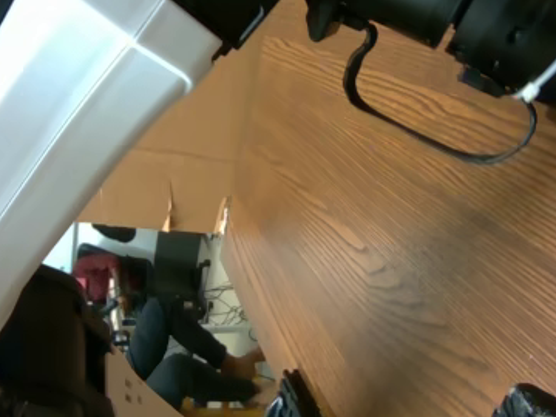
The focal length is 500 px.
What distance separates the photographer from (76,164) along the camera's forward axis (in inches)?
7.22

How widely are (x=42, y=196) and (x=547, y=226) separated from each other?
29.0 cm

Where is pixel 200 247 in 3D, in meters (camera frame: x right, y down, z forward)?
(-0.684, 0.347, 4.374)

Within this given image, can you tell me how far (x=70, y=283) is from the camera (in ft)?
0.986

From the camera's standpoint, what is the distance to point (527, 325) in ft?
1.064

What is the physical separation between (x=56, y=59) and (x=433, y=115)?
0.339 metres

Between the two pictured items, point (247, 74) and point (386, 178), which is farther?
point (247, 74)

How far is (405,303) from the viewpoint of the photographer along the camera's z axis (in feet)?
1.457

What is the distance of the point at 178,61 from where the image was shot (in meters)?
0.161

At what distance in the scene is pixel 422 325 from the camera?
42.0 centimetres

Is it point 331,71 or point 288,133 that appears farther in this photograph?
point 288,133

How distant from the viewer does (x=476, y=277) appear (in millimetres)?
369

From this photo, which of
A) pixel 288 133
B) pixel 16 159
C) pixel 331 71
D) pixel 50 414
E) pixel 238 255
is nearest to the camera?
pixel 16 159

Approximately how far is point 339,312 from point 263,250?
0.249m

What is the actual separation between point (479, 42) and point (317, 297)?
46.4 centimetres

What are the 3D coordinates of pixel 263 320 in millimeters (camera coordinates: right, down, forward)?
(-22, 170, 754)

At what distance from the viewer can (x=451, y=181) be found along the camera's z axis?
40.2cm

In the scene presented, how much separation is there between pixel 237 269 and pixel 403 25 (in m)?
0.747

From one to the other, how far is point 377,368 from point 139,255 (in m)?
3.911

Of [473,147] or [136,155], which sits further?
[136,155]

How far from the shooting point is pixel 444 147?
0.405 metres

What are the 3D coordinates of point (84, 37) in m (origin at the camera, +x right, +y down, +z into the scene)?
(-0.060, -0.052, 0.154)

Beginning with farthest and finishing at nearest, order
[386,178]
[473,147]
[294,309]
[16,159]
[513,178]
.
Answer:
[294,309]
[386,178]
[473,147]
[513,178]
[16,159]
